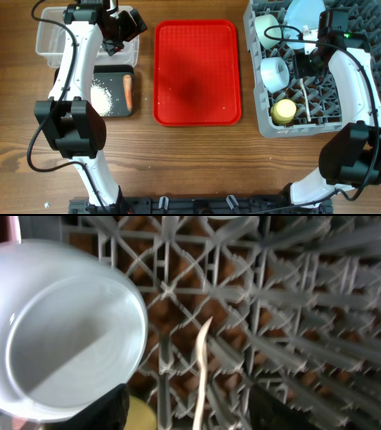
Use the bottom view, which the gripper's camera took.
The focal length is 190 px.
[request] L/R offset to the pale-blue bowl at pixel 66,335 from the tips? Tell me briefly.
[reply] About 0.067 m left, I think.
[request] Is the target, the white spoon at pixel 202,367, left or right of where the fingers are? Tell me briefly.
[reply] Right, I think.
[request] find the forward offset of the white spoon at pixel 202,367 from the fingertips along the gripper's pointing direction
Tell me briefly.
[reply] Roughly 0.110 m ahead of the tips.
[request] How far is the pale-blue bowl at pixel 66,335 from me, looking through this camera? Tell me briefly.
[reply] About 0.104 m.
